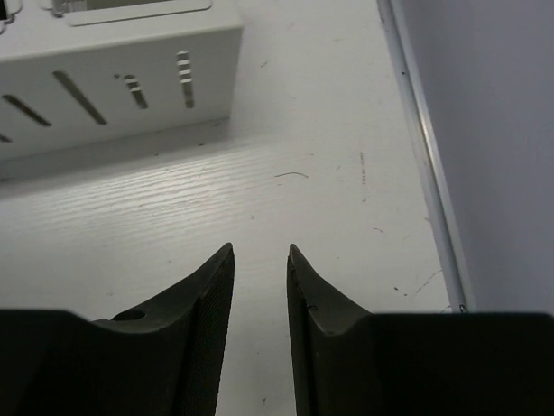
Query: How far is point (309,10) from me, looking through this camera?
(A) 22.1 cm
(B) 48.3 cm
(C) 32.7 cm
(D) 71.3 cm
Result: C
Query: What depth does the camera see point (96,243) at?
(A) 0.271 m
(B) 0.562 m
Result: A
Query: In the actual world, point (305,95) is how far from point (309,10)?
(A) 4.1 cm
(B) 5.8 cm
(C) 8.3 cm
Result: C
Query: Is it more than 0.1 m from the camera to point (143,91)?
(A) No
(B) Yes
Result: B
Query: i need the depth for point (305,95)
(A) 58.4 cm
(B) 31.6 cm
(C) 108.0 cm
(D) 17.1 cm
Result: B
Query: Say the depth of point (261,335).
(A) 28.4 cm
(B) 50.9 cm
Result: A
